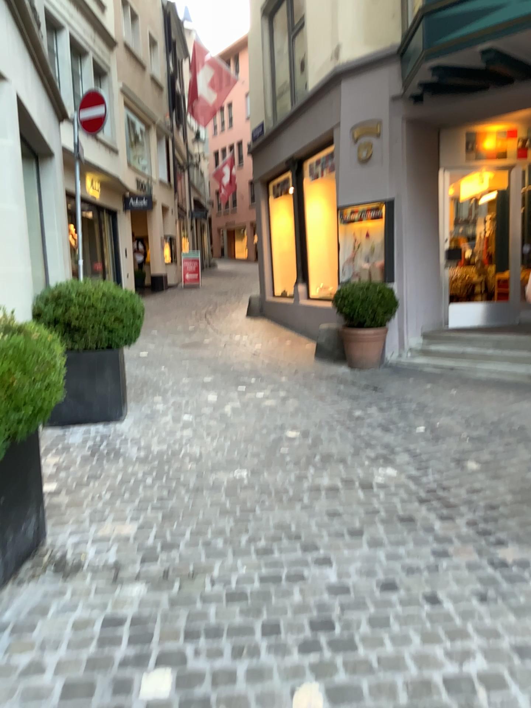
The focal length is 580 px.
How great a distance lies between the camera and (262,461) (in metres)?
3.70

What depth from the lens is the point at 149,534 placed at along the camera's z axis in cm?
274

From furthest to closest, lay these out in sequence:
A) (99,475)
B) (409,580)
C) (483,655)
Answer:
(99,475) > (409,580) > (483,655)

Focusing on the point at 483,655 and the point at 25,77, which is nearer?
the point at 483,655

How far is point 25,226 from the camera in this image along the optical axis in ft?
14.7

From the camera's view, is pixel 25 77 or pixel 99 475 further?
pixel 25 77

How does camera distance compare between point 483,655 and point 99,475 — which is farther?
point 99,475

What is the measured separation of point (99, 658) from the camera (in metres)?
1.88

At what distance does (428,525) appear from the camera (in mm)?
2834

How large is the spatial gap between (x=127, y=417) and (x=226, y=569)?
2.55 metres

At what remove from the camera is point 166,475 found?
137 inches

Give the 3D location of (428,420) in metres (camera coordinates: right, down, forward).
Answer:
(1.28, 0.58, 4.53)

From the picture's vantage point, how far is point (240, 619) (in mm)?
2088

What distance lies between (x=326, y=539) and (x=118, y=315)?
2707 mm

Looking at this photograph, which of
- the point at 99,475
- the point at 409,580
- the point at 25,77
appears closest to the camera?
the point at 409,580

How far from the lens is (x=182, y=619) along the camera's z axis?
209cm

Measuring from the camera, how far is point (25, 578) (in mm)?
2379

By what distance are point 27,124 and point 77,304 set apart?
1.57m

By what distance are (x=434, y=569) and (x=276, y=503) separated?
0.92 m

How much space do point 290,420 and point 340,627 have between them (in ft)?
8.50

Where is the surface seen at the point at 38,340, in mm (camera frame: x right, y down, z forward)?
(-933, -25, 2414)

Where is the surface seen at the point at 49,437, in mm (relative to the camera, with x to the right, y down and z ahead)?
(-1570, 664, 4270)

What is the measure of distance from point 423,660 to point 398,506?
1.19m
